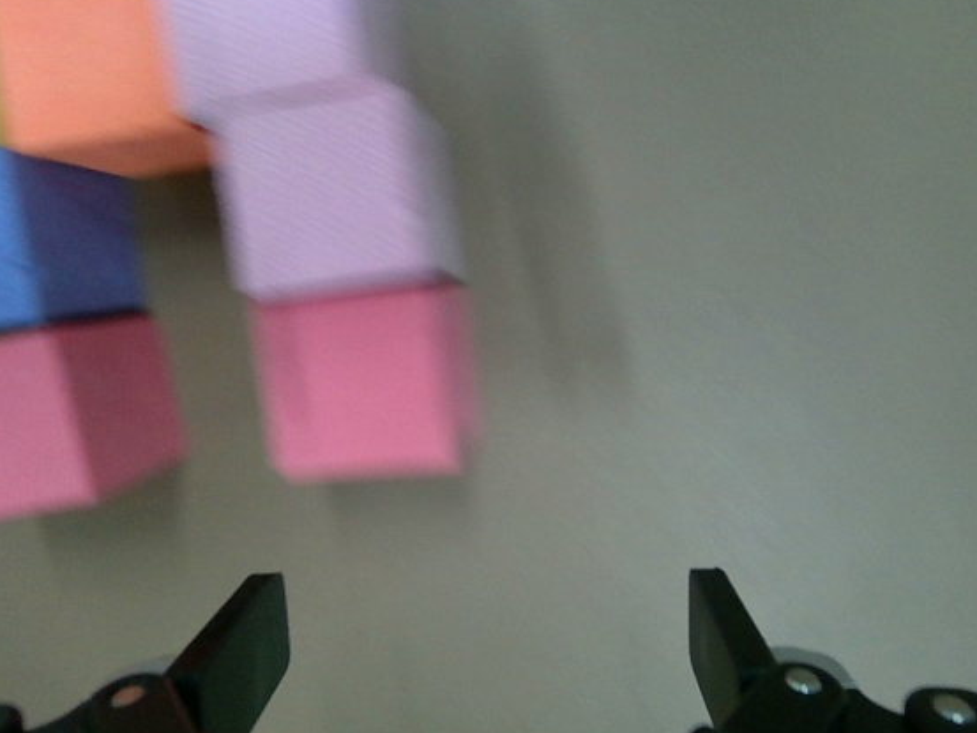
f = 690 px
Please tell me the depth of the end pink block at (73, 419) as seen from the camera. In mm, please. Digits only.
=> 237
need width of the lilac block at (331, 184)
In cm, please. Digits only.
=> 5.9
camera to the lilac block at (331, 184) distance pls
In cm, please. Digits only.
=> 20.6
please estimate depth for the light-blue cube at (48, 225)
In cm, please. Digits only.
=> 24.3
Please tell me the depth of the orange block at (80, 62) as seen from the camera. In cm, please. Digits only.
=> 22.0
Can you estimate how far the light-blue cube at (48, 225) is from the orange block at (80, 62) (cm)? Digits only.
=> 6.1
